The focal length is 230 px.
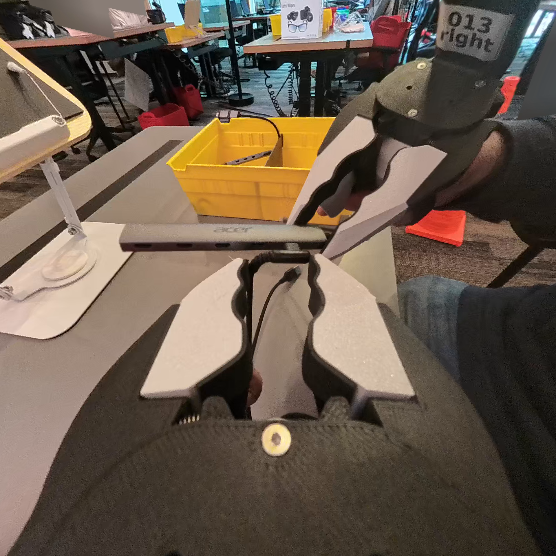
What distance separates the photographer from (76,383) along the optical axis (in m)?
0.256

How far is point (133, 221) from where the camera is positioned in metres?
0.446

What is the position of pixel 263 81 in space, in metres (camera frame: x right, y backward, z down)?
(-0.262, -4.175, -3.512)

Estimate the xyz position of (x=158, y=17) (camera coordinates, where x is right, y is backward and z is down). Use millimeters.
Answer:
(-1087, -2122, -2373)

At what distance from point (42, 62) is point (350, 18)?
2.391m

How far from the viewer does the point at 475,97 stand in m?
0.145

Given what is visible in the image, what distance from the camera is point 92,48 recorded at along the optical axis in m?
1.724

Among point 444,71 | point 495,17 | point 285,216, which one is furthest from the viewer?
point 285,216

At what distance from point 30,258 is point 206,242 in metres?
0.458

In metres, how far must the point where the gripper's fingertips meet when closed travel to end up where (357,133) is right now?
0.110

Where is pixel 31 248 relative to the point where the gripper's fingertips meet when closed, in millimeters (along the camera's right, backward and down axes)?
(-437, -270, -41)

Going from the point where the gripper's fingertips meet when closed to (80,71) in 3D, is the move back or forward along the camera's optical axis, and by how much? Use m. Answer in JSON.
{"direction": "forward", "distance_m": 2.040}

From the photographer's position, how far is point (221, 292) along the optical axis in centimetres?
9.8

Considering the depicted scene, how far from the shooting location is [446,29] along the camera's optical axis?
142 millimetres

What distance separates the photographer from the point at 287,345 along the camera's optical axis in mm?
270

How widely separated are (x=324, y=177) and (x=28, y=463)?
356mm

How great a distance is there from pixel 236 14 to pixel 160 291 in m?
6.915

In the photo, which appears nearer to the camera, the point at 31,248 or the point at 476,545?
the point at 476,545

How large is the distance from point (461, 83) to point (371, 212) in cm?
10.3

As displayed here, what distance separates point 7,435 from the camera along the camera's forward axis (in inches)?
8.94

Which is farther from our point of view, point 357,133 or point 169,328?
point 357,133

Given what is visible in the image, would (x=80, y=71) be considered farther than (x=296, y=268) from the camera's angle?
Yes

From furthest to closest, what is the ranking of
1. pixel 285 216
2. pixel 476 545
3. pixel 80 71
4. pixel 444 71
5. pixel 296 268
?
pixel 80 71
pixel 285 216
pixel 296 268
pixel 444 71
pixel 476 545

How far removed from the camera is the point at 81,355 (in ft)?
0.907

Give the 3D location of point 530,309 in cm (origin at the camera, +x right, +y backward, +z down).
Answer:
(26.9, -24.9, 3.4)

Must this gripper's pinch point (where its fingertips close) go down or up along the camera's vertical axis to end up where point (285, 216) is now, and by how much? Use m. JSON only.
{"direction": "up", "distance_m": 0.097}

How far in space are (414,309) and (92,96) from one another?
3008 mm
